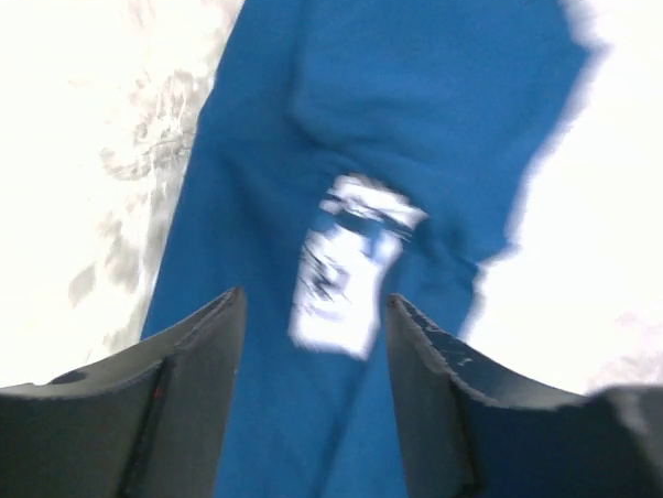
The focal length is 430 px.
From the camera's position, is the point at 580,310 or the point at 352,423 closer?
the point at 352,423

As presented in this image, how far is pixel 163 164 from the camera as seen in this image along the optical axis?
227 millimetres

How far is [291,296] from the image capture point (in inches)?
10.40

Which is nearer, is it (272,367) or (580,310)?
(272,367)

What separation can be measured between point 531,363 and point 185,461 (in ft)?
1.21

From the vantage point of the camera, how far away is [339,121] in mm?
262

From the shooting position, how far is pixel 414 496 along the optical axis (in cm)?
9.8

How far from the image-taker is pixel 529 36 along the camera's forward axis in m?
0.33

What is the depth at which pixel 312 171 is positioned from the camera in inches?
10.20

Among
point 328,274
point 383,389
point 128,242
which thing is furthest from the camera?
point 383,389

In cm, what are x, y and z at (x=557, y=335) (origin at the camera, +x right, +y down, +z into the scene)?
(21.3, 8.1, 40.2)

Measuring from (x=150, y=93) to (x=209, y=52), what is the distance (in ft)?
0.13

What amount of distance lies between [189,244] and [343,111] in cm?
12.0

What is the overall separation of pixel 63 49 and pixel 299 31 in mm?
120

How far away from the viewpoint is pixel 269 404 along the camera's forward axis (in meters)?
0.26

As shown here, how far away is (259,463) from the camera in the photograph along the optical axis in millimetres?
267

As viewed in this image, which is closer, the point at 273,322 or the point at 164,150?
the point at 164,150

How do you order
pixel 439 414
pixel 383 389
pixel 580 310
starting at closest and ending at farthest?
pixel 439 414 < pixel 383 389 < pixel 580 310

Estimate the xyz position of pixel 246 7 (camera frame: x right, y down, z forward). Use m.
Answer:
(-0.046, -0.131, 0.232)

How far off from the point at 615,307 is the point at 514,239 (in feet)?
0.59

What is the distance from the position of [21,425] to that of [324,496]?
0.954ft

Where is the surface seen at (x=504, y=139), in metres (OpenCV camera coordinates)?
(0.132, -0.084, 0.328)

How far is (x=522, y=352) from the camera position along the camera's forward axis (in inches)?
14.99
